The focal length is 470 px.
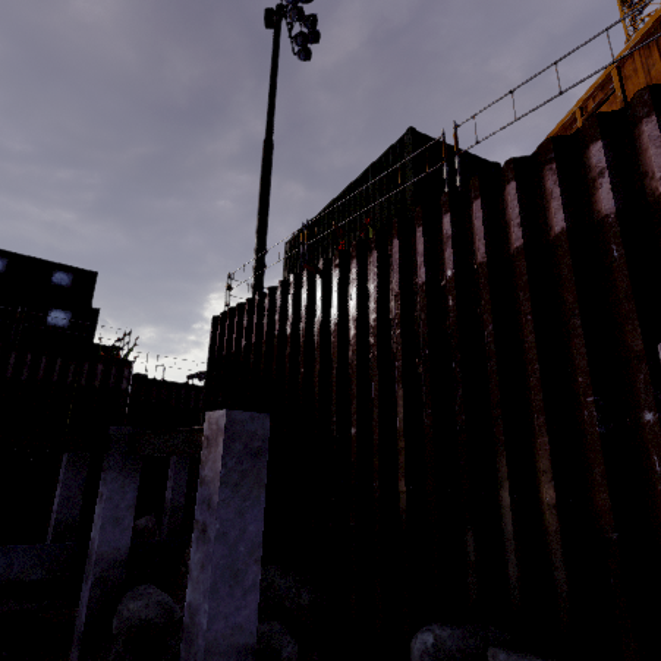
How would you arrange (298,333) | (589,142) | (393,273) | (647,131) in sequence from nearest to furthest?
(647,131) → (589,142) → (393,273) → (298,333)

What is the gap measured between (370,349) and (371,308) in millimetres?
687

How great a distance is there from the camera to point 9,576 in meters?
9.49

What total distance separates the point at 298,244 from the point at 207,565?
31.5 ft

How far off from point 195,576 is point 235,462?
4.27 feet

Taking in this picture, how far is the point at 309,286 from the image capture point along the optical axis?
9.25 m

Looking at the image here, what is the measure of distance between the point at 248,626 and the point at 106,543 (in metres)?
5.01

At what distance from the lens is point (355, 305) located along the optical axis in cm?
792

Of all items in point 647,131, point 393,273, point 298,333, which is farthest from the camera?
point 298,333

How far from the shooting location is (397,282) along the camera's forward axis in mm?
7202

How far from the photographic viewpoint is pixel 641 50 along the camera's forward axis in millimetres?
6113

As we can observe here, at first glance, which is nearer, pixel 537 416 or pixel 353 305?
pixel 537 416

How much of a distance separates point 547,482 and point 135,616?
6867mm

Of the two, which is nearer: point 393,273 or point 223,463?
point 223,463

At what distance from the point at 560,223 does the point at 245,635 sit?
564 cm

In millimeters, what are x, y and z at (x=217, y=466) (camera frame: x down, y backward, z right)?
(1555, -5467, -1318)

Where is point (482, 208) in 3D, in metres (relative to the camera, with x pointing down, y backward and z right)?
(-1.62, -6.18, 1.98)

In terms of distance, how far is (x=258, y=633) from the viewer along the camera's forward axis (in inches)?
235

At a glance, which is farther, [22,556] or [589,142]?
[22,556]

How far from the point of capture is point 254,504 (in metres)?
5.56

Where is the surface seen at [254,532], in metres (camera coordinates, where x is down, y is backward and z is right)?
(2.29, -5.50, -0.89)

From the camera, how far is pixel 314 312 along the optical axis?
9.08 m

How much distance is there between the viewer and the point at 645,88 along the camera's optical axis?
4812 millimetres
